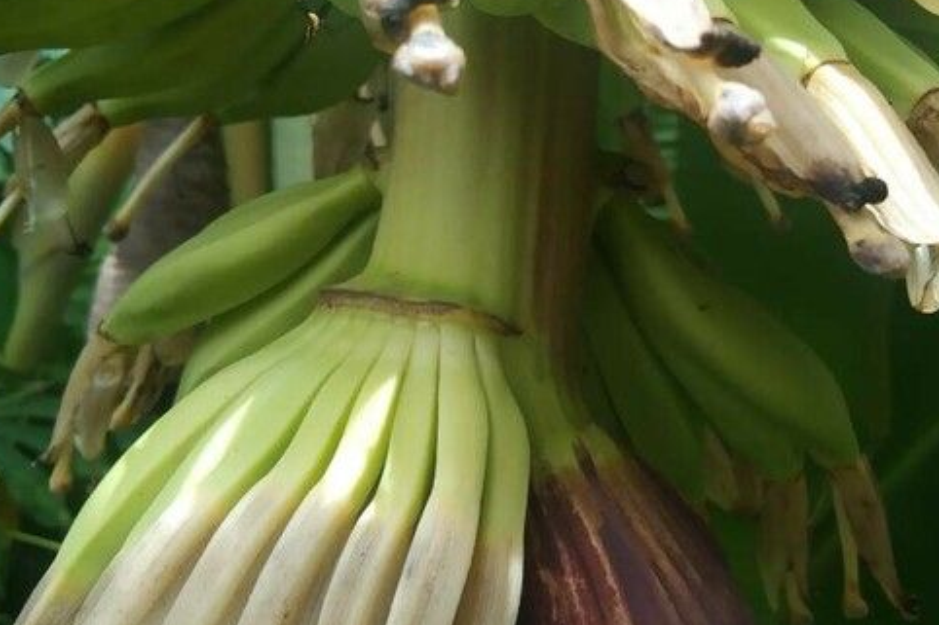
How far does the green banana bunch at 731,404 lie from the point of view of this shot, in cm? 63.1 cm
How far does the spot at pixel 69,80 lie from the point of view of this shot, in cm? 65.4 cm
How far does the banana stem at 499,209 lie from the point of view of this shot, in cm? 59.3 cm
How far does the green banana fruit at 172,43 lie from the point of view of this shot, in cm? 65.9 cm
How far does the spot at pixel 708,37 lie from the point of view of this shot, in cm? 47.8 cm
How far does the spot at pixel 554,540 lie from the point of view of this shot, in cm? 56.6 cm
